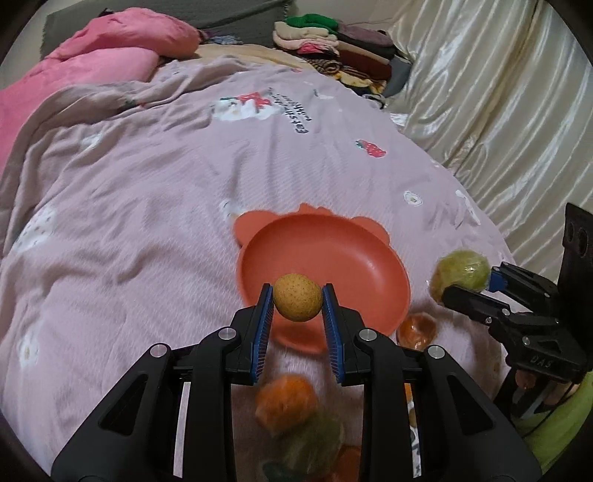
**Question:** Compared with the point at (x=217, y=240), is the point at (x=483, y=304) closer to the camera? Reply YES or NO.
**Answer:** YES

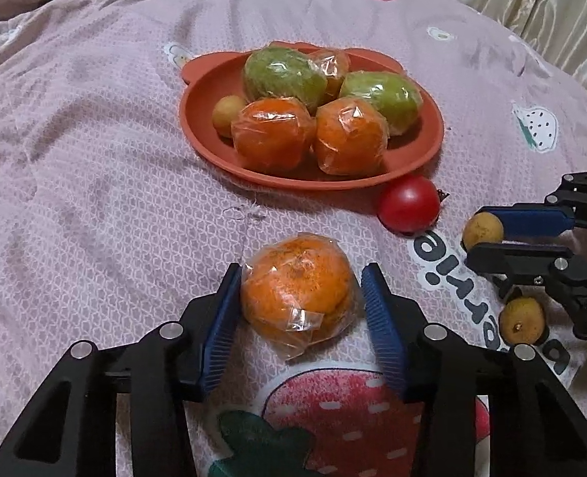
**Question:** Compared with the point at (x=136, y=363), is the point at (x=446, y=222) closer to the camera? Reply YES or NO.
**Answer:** NO

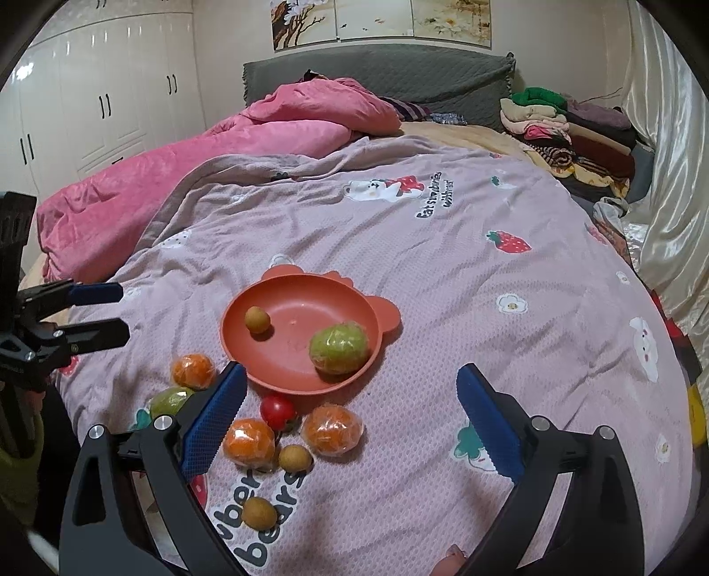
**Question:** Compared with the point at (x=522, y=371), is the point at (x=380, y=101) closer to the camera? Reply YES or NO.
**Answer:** NO

